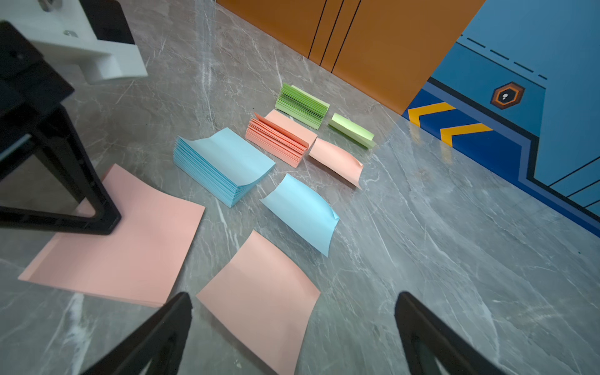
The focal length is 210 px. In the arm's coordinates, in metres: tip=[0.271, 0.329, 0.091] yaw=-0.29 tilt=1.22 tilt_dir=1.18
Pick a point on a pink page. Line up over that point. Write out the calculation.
Pink page: at (259, 292)
Spot straight below the gripper: (264, 335)
Gap right in the picture ≈ -0.007 m
Gap up in the picture ≈ 0.026 m
Picture right, in the arm's axes = (cos(yaw), sin(yaw)) = (cos(-0.29), sin(-0.29)) = (0.958, -0.286)
Picture up, in the arm's axes = (-sin(yaw), cos(yaw)) = (0.286, 0.958)
Move = gap right * picture right + gap up * picture up = -0.007 * (0.958, -0.286) + 0.026 * (0.286, 0.958) = (0.001, 0.027) m
New position = tip + move = (0.271, 0.329) + (0.001, 0.027) = (0.272, 0.356) m
Distance to move = sqrt(0.001^2 + 0.027^2) = 0.027 m
Lined up to begin with (within 0.02 m)? 0.027 >= 0.02, so no
